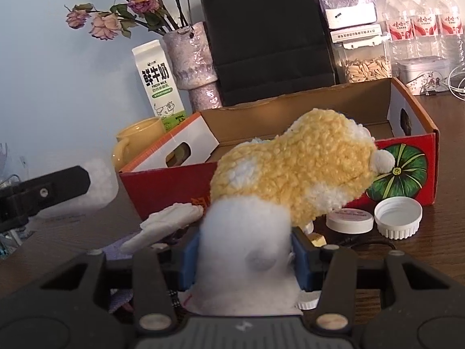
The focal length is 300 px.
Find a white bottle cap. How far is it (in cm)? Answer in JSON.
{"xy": [398, 216], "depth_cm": 21.7}
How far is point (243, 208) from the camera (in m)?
0.13
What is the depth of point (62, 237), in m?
0.38
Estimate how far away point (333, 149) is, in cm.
13.5
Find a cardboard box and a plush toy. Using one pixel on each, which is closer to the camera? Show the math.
Cardboard box: pixel (382, 105), depth ≈ 41.6 cm
Plush toy: pixel (317, 167), depth ≈ 13.6 cm
Compare the depths: 13.6 < 41.6
Closer: plush toy
